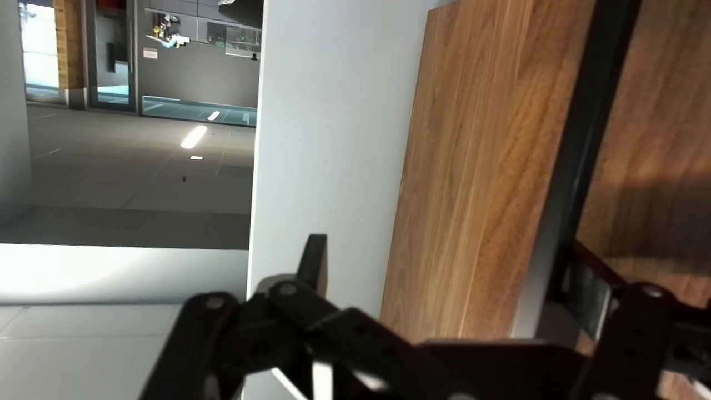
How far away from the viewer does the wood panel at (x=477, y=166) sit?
0.601 m.

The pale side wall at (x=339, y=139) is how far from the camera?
0.841 m.

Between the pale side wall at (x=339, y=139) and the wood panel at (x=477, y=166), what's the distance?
0.332 m.

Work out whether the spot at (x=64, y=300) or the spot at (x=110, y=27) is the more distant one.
The spot at (x=110, y=27).

